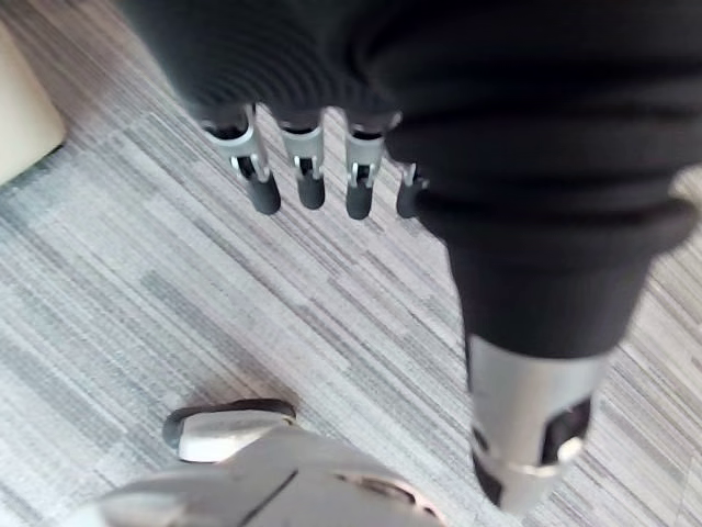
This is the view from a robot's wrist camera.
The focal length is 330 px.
<question>What depth does the camera see the spot at (89, 436) at, in mm?</question>
<answer>440</answer>
<question>Tell me if the spot at (635, 211) is nearer to the camera than 30 mm. Return a boolean.</question>
<answer>false</answer>
<question>I want to know how far the spot at (89, 419) is from the spot at (375, 344). Give it in mm.</question>
<answer>415</answer>
<question>How far are the spot at (89, 436) and the spot at (228, 279) from each other, in mm?</question>
<answer>271</answer>
<question>Length of the straight line joining the spot at (403, 482) and the spot at (635, 211), in mm?</question>
<answer>193</answer>
